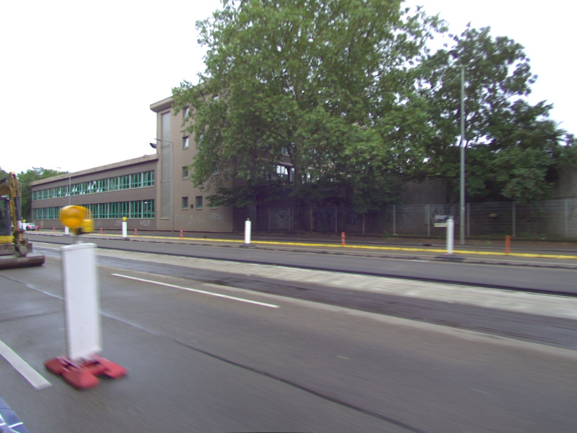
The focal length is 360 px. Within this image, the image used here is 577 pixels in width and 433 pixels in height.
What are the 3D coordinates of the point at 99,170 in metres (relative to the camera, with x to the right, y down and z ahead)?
(-31.43, -7.50, 58.24)

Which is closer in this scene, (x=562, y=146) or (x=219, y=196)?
(x=562, y=146)

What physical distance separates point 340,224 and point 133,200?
3211cm

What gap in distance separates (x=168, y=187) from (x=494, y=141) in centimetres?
3617

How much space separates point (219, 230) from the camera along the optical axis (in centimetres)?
3939

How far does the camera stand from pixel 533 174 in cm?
2032

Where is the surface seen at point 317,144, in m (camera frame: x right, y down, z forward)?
(1.83, -4.56, 23.49)

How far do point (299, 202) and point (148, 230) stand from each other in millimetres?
25613

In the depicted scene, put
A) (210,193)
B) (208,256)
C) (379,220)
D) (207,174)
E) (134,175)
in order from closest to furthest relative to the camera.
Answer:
(208,256), (379,220), (207,174), (210,193), (134,175)

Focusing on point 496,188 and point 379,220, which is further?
point 379,220

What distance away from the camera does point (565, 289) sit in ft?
22.9

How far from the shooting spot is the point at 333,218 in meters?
36.2

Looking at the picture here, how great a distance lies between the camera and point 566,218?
2231 cm

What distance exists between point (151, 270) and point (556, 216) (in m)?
23.9

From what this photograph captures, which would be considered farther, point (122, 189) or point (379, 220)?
point (122, 189)

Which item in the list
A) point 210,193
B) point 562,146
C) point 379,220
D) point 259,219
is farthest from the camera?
point 210,193

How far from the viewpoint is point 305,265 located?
10.8 m

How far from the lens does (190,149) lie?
141 ft

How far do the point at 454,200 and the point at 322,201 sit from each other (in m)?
10.5

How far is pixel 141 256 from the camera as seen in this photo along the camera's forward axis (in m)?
15.2

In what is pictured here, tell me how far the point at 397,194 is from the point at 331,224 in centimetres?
779

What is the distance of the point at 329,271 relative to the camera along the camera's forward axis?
32.8 feet

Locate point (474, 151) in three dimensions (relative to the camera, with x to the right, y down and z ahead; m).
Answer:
(12.49, -4.31, 24.94)
